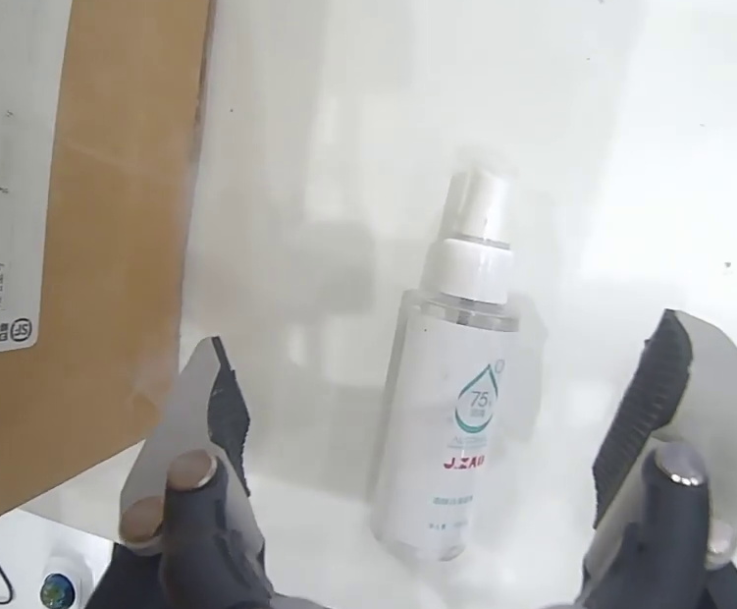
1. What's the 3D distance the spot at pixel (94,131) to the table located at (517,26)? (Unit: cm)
15.0 centimeters
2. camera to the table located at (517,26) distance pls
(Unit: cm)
17.1 centimeters
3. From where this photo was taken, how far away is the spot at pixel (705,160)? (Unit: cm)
15.5 centimeters
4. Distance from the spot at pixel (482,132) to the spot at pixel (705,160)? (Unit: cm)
8.3 centimeters
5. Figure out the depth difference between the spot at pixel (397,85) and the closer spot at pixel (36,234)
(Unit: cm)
3.4 centimeters
